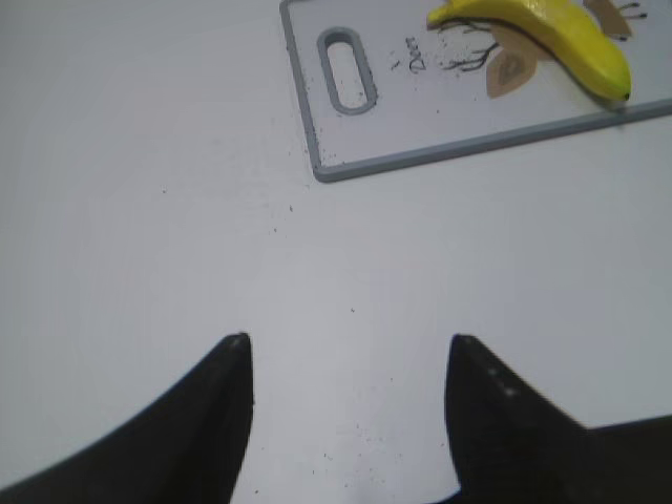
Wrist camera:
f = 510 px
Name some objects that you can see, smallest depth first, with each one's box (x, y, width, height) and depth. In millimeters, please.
- yellow banana: [427, 0, 204, 101], 433 mm
- white cutting board: [280, 0, 392, 182], 438 mm

